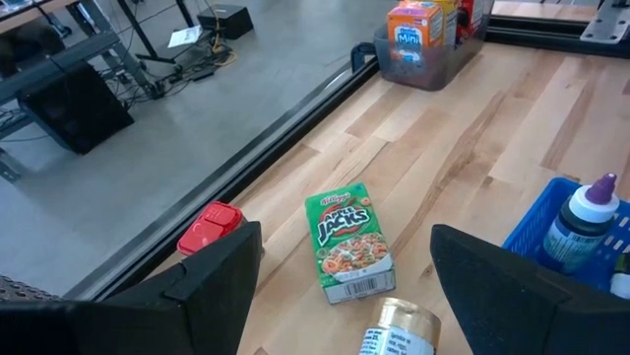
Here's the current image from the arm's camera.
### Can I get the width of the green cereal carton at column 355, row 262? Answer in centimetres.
Approx. 7.4 centimetres.

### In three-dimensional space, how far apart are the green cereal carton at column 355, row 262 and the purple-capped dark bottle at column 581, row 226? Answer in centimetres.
Approx. 19.1 centimetres.

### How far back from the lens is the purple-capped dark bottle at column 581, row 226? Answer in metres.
Approx. 0.253 metres.

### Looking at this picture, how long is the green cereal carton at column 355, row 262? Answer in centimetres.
Approx. 12.5 centimetres.

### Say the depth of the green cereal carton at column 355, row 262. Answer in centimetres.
Approx. 31.9 centimetres.

